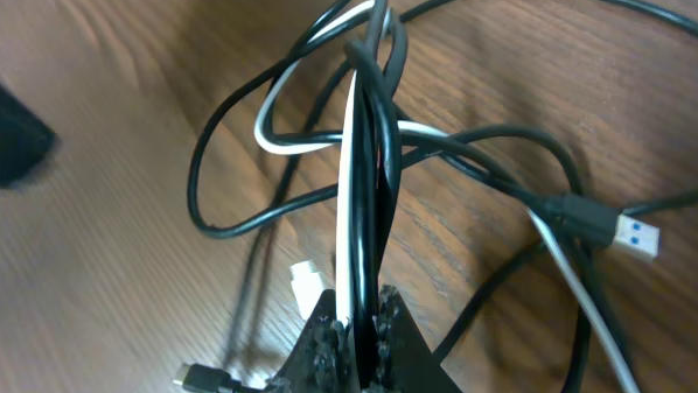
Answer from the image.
For the spot at pixel (x=585, y=104) and the spot at pixel (x=112, y=34), whose distance to the camera is larger? The spot at pixel (x=112, y=34)
How much is the distance from the spot at pixel (x=21, y=57) to the spot at pixel (x=204, y=339)? No need to be exact. Spell it out. Two hundred eighty-two millimetres
How much distance lies between the spot at pixel (x=112, y=34) and the spot at pixel (x=337, y=317), point to point? No need to be exact. Spell it out. Two hundred ninety-five millimetres
Which is further off, the spot at pixel (x=337, y=317) or the spot at pixel (x=204, y=339)? The spot at pixel (x=204, y=339)
depth from camera for the spot at pixel (x=237, y=26)
No need to be exact. Spell it out. Two hundred forty-two millimetres
What depth does the camera see the spot at pixel (x=60, y=211) at? No need to be exact. Spell it out. Two hundred thirty-seven millimetres
